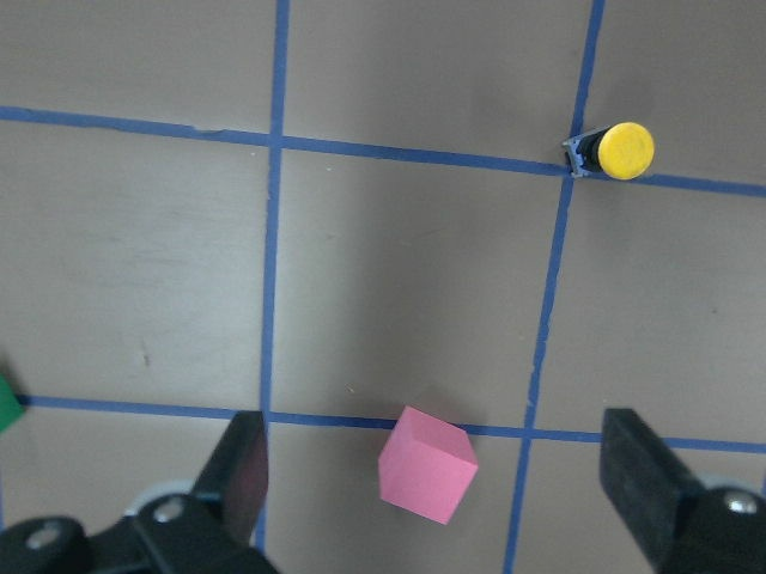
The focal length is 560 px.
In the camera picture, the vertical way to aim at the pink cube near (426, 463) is down.
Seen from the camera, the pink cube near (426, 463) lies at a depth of 437 millimeters.
